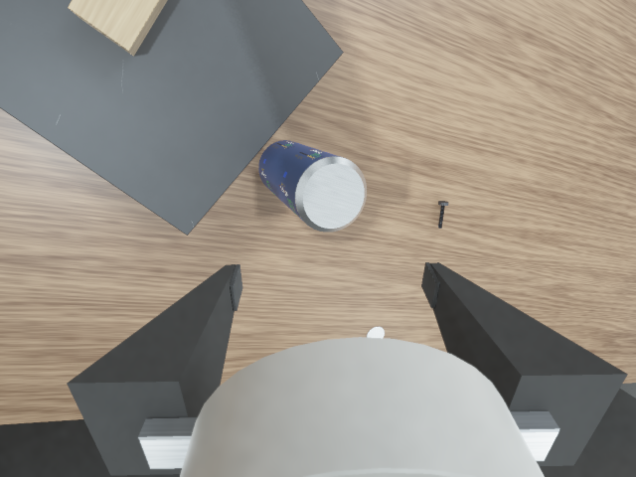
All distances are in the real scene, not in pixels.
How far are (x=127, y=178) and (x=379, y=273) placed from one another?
291 millimetres

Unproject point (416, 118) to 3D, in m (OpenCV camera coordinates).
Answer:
(0.108, -0.130, 0.401)

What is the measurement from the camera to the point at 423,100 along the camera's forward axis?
0.40 metres

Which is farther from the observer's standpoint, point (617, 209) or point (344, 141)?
point (617, 209)

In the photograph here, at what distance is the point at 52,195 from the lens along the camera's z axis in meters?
0.31

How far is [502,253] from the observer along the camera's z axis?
1.685 ft

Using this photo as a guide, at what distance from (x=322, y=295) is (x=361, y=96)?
8.77 inches

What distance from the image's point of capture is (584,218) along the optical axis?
0.55m

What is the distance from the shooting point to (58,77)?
0.27 metres

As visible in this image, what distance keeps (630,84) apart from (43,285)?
2.384ft

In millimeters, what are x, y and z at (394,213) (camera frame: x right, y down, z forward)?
(89, -30, 431)

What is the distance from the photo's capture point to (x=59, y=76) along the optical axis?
266 mm

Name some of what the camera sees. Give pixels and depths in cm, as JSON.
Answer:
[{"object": "bolt", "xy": [441, 212], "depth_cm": 44.5}, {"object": "can", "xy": [314, 184], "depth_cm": 24.2}, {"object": "coin", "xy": [376, 332], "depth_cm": 47.9}, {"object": "box", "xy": [163, 93], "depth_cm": 29.2}]

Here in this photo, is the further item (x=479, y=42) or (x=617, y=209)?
(x=617, y=209)

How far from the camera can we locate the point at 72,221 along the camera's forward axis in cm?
32.0

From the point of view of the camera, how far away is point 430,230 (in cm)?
45.7

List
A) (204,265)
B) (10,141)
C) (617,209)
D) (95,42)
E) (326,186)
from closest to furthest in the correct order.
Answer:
(326,186) → (95,42) → (10,141) → (204,265) → (617,209)

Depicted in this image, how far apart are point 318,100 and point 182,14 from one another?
5.33 inches
